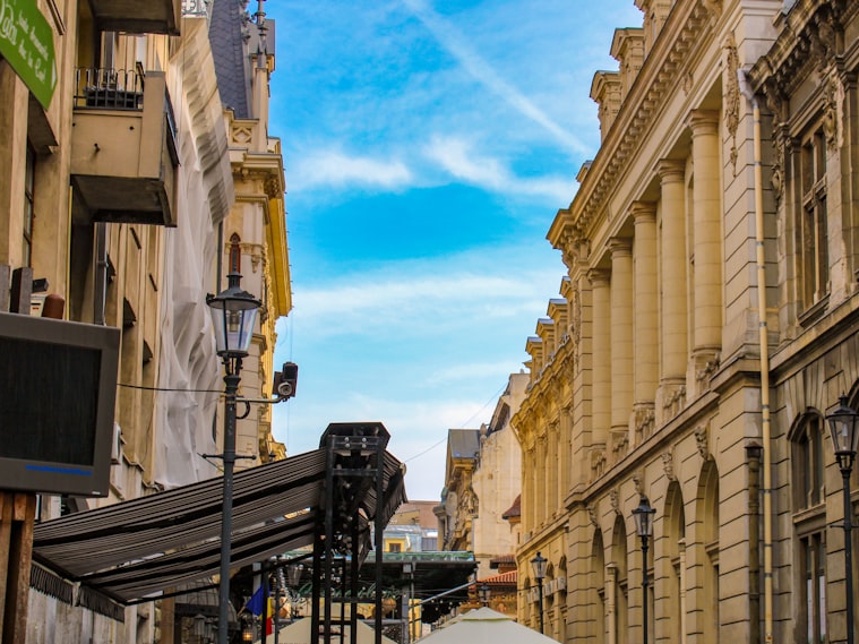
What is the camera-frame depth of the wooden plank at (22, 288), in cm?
951.6
